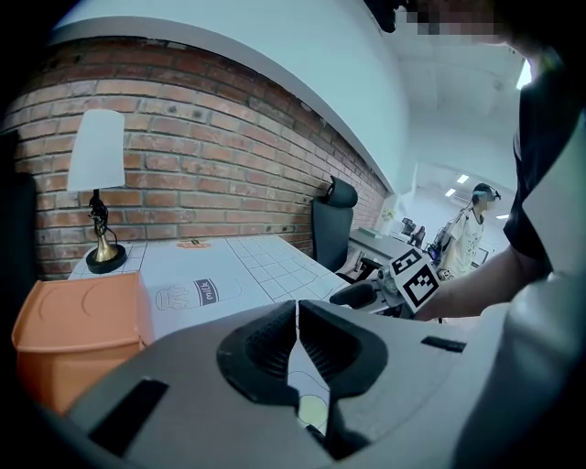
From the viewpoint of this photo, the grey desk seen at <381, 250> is 1018 mm away.
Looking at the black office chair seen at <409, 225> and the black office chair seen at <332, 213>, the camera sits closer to the black office chair seen at <332, 213>.
